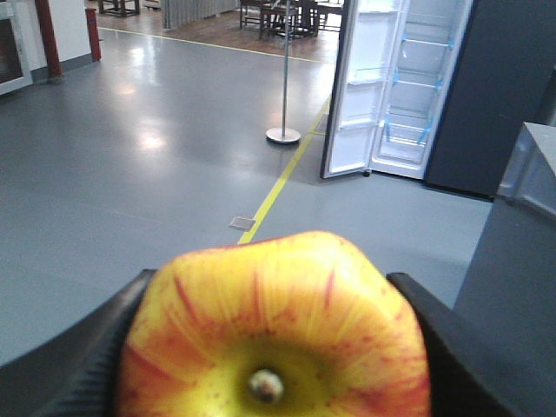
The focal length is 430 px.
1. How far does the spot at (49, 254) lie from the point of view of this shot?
Roughly 2.00 m from the viewpoint.
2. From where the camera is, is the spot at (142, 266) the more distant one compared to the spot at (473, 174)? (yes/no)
No.
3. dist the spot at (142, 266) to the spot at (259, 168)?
~1.17 m
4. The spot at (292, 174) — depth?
The camera is 2.84 m from the spot at (292, 174).
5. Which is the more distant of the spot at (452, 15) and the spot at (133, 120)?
The spot at (133, 120) is further away.
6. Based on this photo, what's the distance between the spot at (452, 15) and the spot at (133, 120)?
Just about 2.45 m.
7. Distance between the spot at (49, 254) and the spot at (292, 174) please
Roughly 1.49 m in a straight line.
